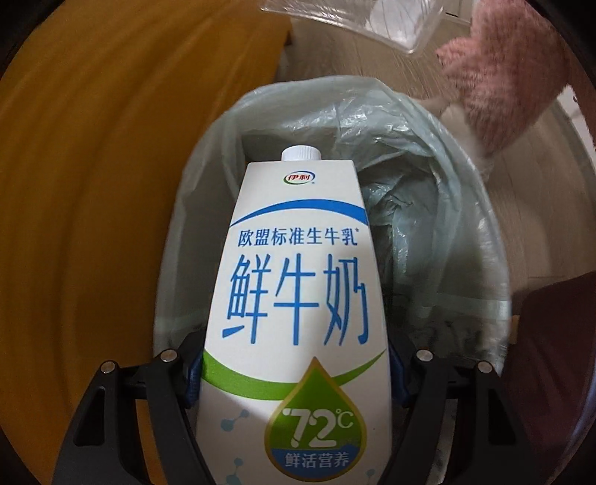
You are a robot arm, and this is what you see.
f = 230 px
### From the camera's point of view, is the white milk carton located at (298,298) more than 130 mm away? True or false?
false

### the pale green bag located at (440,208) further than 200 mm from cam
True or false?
false

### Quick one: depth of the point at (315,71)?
459 mm

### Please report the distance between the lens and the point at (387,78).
415 mm

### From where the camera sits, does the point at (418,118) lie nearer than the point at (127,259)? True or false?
false

